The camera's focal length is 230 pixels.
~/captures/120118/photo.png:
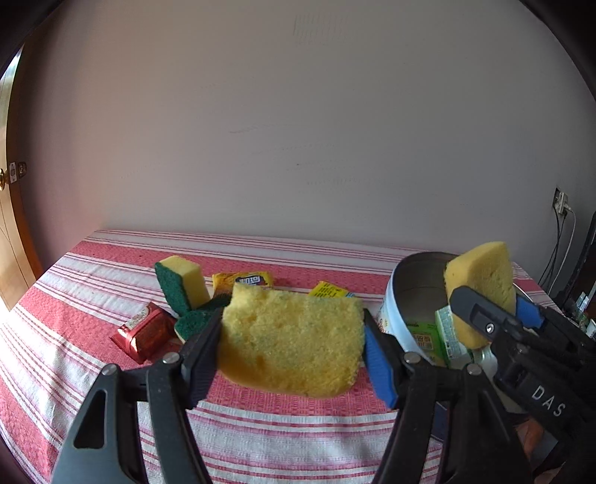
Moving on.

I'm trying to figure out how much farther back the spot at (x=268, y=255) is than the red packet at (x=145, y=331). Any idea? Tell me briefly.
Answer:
My estimate is 7.6 in.
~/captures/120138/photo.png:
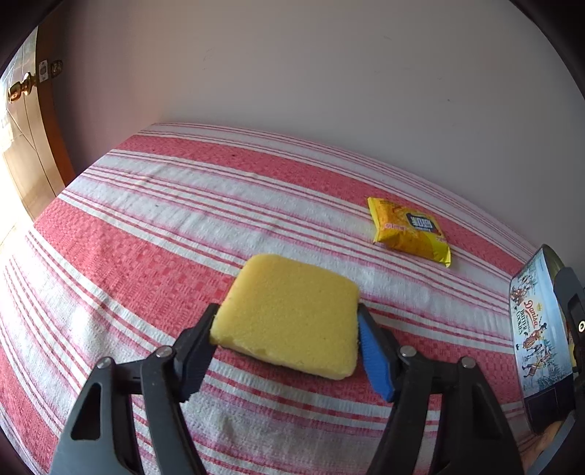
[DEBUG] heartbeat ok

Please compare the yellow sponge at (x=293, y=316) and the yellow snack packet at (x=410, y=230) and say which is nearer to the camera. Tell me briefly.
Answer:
That's the yellow sponge.
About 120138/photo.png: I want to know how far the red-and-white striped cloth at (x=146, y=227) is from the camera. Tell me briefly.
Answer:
The red-and-white striped cloth at (x=146, y=227) sits about 6.2 in away.
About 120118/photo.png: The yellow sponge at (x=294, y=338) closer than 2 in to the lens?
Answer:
No.
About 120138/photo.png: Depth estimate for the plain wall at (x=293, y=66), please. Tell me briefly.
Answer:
Its depth is about 9.1 in.
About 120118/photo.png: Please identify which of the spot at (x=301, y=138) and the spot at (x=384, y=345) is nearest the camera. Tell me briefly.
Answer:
That would be the spot at (x=384, y=345).
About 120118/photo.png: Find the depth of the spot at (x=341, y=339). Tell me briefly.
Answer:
The spot at (x=341, y=339) sits about 3.7 in away.
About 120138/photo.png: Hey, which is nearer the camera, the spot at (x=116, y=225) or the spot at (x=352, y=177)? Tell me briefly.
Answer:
It's the spot at (x=116, y=225).
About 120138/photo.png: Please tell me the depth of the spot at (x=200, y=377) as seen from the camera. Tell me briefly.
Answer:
Roughly 2.9 in.
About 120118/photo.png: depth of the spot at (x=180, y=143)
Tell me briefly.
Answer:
13.5 in from the camera.
